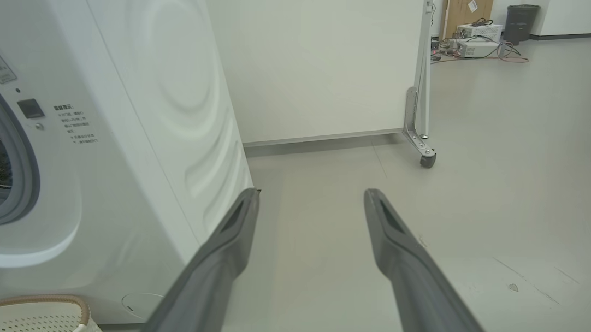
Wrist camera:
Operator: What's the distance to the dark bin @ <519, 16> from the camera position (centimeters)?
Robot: The depth is 301.0 cm.
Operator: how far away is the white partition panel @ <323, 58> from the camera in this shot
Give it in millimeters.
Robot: The camera is 939 mm from the white partition panel @ <323, 58>.
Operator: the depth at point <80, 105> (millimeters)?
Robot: The depth is 290 mm.
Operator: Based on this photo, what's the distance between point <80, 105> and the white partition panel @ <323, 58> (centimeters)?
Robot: My estimate is 78.4 cm.
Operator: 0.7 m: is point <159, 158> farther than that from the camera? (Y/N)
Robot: N.
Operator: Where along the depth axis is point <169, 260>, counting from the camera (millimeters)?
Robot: 417 mm.
